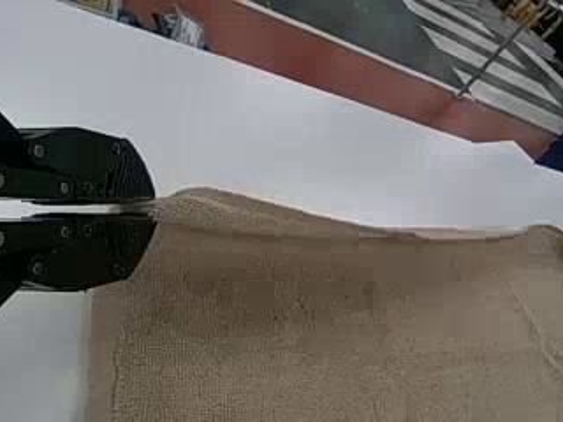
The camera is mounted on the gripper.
Tell me which of the surface at (372,403) and the surface at (155,173) sits nearer to the lens.

the surface at (372,403)

In this photo, does the towel near (331,326) lie less than 0.2 metres from the point the shot was taken from? Write 1 for yes and 0 for no.

0

What's the camera depth reading for the surface at (208,152)? No need to be exact.

approx. 0.34 metres

How much more remote from the camera is the surface at (391,64) than the surface at (185,50)? No need to be exact.

approx. 2.74 metres

how far away is the surface at (101,20) from the camera in this shot
No need to be exact.

approx. 0.39 metres

Camera distance of the surface at (171,153)? No need to be exact.

approx. 0.32 metres

Tell me the distance between the towel near (331,326) and the surface at (208,152). No need to be exact.

approx. 0.18 metres

